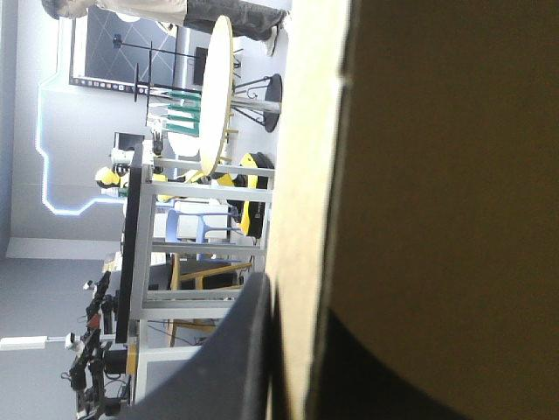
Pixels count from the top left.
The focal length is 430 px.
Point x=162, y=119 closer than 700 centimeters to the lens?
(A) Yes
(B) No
A

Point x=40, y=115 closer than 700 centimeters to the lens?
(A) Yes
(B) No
A

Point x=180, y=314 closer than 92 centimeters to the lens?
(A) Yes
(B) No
B

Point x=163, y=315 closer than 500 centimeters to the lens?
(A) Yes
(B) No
A

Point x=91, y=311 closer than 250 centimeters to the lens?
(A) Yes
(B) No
A

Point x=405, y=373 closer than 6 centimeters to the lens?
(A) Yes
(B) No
B

